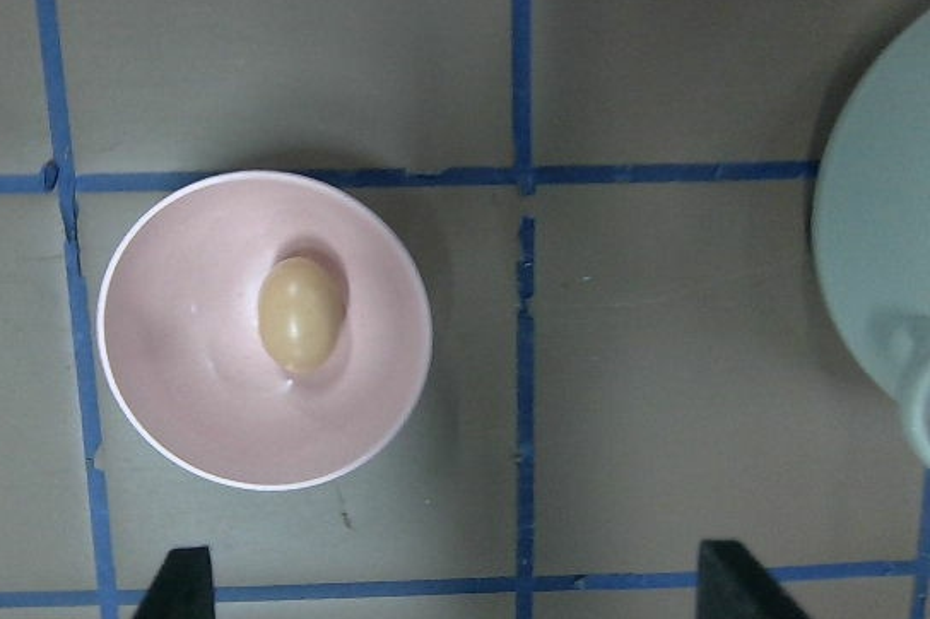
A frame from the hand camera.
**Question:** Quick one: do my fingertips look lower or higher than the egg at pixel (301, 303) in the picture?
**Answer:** Lower.

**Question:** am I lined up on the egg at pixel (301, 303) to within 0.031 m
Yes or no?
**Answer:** No.

